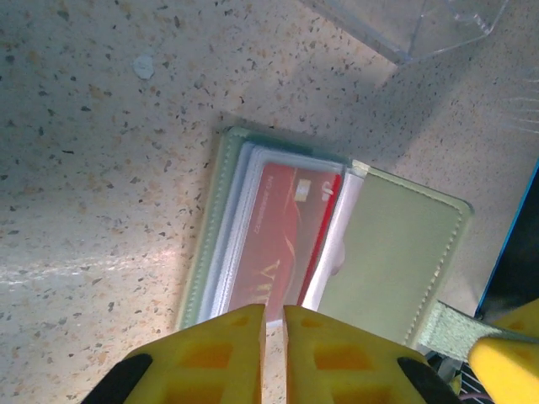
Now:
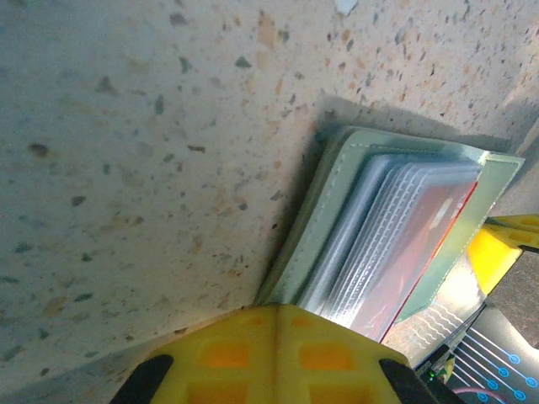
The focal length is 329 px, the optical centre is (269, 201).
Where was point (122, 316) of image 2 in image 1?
[40, 249]
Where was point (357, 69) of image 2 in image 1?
[170, 105]
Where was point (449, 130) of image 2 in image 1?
[290, 136]
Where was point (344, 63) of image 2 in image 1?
[157, 103]
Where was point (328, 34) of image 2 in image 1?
[139, 90]
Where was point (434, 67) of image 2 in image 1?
[243, 98]
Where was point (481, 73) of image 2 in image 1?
[297, 98]
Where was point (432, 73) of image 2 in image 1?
[243, 102]
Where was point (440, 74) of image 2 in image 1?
[252, 102]
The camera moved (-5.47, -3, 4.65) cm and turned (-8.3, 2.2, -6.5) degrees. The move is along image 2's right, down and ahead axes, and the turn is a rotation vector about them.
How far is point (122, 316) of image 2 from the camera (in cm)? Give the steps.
Match in image 1: (40, 249)
Lens distortion: small
Without the rotation = (40, 249) rotated by (8.3, -2.2, 6.5) degrees = (21, 174)
Parallax in y = 174 − 316 = -142 px
Pixels from centre = 174 − 201 = -27 px
Depth = (focal length × move down − pixels from centre × move ahead) / parallax = (329 × (-3) − (-27) × 4.65) / (-142) = (-987 − (-125.55)) / (-142) = -861.45 / (-142) = 6.1 cm
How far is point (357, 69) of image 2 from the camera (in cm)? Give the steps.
Match in image 1: (170, 105)
Lens distortion: small
Without the rotation = (170, 105) rotated by (8.3, -2.2, 6.5) degrees = (165, 37)
Parallax in x = 165 − 357 = -192 px
Pixels from centre = 165 − 269 = -104 px
Depth = (focal length × move right − pixels from centre × move ahead) / parallax = (329 × (-5.47) − (-104) × 4.65) / (-192) = (-1799.63 − (-483.6)) / (-192) = -1316.03 / (-192) = 6.9 cm
